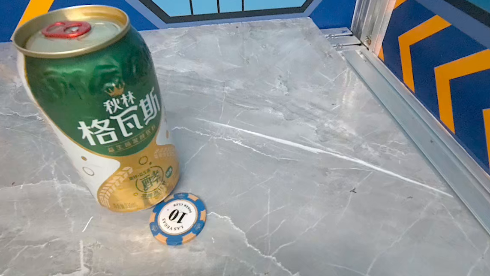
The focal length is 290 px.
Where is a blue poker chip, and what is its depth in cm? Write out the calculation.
Position in the image: (180, 214)
Opposite edges: (154, 236), (202, 201)
Apparent span = √((202 − 154)² + (236 − 201)²) = 59 px
Real span ≈ 4.0 cm
Depth = focal length × real span ÷ apparent span = 290 × 4.0 ÷ 59 = 19.7 cm
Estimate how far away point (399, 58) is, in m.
0.423
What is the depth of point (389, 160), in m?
0.254
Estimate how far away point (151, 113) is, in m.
0.171
